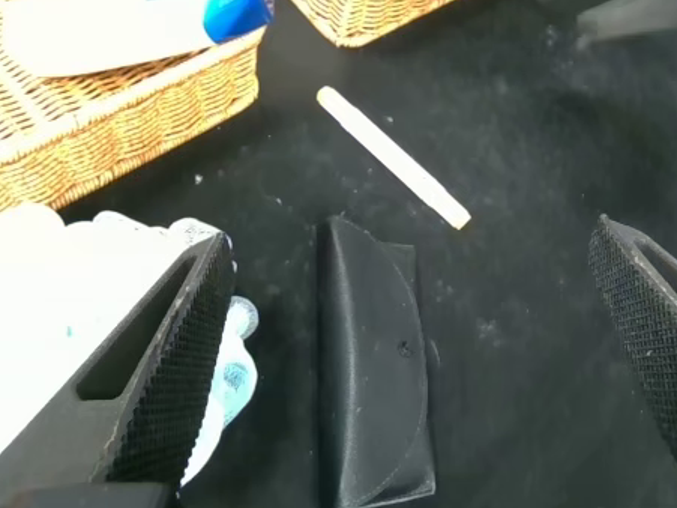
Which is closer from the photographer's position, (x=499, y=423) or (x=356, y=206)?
(x=499, y=423)

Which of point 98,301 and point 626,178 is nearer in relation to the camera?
point 98,301

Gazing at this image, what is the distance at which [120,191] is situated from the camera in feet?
1.085

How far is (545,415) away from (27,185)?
351 millimetres

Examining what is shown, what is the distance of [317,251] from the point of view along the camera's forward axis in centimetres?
32.8

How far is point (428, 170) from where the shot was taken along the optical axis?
38.4cm

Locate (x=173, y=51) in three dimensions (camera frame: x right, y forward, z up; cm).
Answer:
(-10.3, 31.2, 12.7)

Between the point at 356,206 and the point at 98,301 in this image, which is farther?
the point at 356,206

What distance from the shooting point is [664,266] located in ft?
0.306

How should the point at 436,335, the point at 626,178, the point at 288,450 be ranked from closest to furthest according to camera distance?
the point at 288,450
the point at 436,335
the point at 626,178

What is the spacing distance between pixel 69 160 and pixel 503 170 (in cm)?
31.3

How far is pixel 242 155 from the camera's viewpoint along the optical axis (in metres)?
0.359

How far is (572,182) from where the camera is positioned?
16.03 inches

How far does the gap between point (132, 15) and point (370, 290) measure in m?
0.218

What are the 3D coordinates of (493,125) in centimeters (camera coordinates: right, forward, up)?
(13.6, 41.6, 11.2)

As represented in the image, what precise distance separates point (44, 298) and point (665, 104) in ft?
1.815

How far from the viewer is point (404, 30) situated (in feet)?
1.449

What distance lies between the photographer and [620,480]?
1.018 feet

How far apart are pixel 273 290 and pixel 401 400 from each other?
10.9cm

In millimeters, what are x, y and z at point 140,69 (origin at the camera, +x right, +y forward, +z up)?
(-140, 356, 131)

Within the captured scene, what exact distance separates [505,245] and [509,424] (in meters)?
0.133

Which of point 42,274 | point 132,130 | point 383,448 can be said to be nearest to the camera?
point 42,274

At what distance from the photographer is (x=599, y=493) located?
0.997ft
